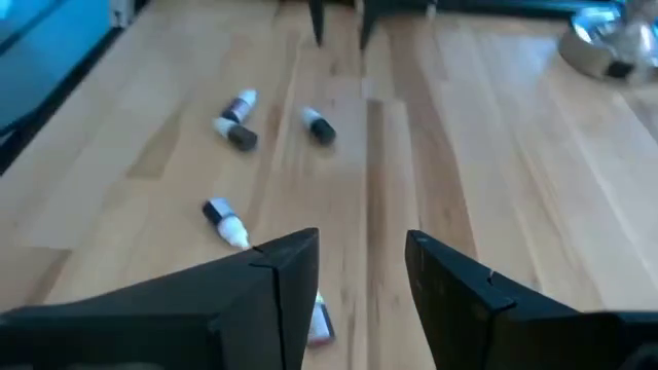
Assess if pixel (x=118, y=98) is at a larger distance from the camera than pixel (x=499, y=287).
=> Yep.
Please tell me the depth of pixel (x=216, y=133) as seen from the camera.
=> 324 millimeters.
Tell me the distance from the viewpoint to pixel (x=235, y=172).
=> 296 millimeters.
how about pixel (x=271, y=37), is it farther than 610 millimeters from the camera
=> Nope.
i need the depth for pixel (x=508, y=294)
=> 64 millimeters.
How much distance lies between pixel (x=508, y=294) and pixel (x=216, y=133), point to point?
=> 308 millimeters.
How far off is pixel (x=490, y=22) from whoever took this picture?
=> 489 millimeters.
